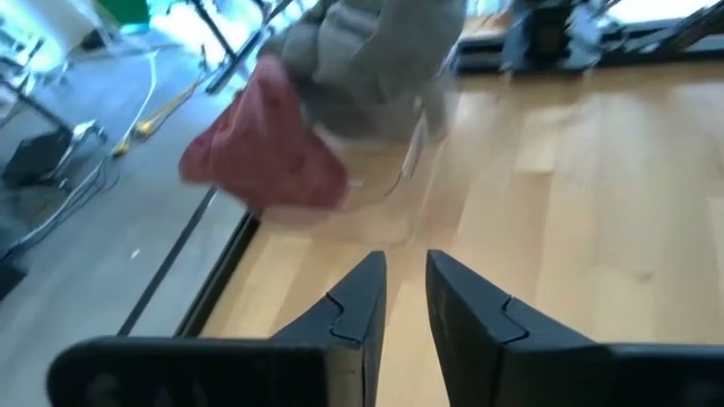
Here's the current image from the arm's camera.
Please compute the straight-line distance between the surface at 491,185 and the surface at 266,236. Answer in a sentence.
The surface at 491,185 and the surface at 266,236 sit about 0.320 meters from each other.
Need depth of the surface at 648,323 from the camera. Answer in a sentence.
The surface at 648,323 sits 0.322 meters from the camera.
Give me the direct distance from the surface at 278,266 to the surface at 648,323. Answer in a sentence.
Taking depth into account, the surface at 278,266 and the surface at 648,323 are 0.408 meters apart.
